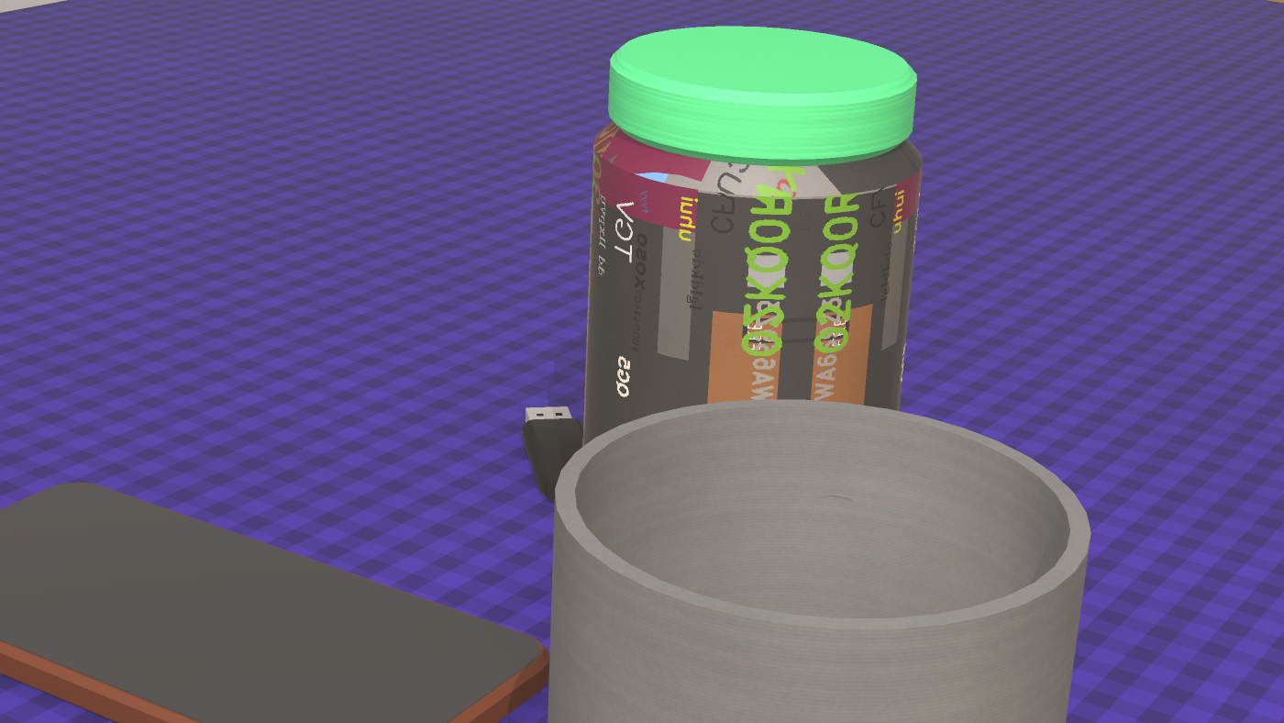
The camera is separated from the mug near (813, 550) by 36 cm.
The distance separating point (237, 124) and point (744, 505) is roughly 57 cm.
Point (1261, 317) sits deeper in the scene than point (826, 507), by 35 cm.
